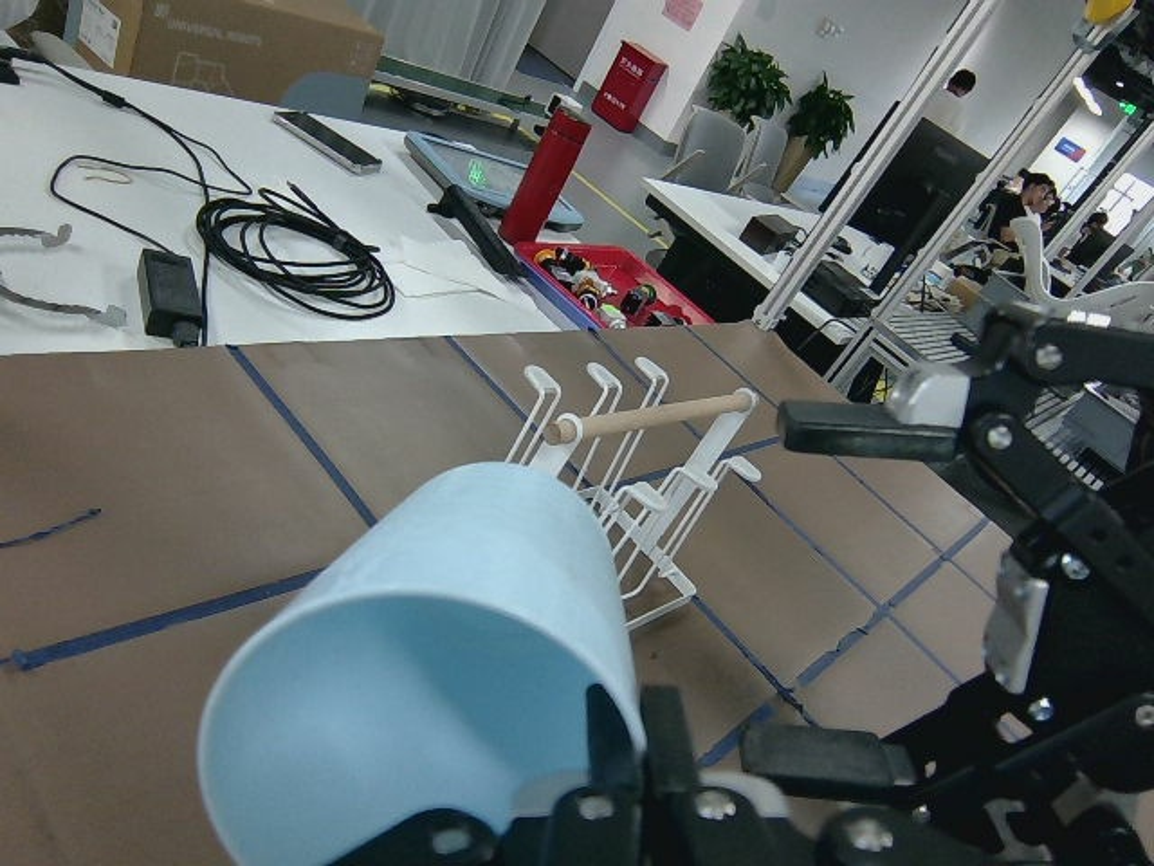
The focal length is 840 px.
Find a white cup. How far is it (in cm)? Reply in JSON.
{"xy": [426, 672], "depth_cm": 20.3}
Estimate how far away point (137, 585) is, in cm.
47.5
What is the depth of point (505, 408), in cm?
81.7
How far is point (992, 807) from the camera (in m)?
0.214
